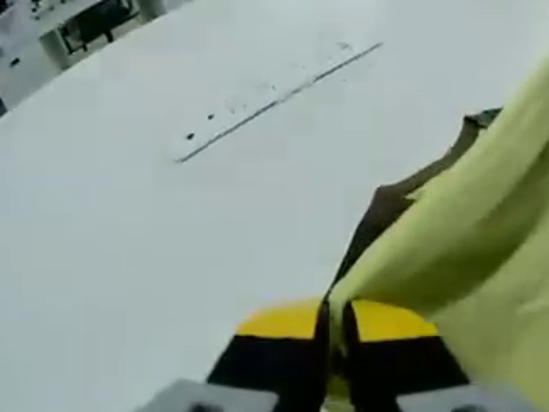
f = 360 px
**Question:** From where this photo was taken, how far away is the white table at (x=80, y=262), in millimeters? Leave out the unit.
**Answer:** 303

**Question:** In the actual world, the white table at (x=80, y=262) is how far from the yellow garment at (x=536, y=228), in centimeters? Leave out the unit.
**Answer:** 37.1

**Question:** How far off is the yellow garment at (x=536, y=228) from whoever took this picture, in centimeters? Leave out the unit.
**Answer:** 18.0

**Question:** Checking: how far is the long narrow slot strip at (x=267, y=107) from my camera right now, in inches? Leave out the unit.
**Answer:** 15.1

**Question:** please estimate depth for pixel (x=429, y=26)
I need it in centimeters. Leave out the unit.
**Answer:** 42.4

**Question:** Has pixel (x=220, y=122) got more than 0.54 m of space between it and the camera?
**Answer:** no

